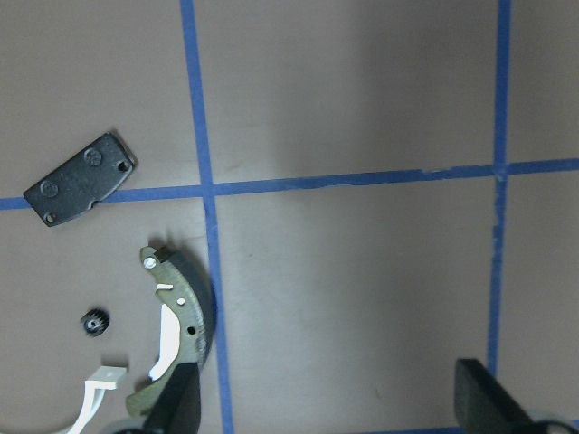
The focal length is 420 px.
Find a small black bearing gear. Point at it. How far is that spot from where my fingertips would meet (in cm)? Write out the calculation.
Where the fingertips would meet: pixel (324, 368), depth ≈ 16.0 cm
Small black bearing gear: pixel (95, 321), depth ≈ 36.7 cm
Forward = object depth − fingertip depth = 36.7 − 16.0 = 20.7 cm
Right of the fingertips ≈ -18.6 cm
Down from the fingertips ≈ 3.4 cm
Total distance = √(forward² + right² + down²) = √(20.7² + (-18.6)² + 3.4²) = 28.0 cm
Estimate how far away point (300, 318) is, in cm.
37.8
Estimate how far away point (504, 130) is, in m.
0.350
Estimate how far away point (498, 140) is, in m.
0.352
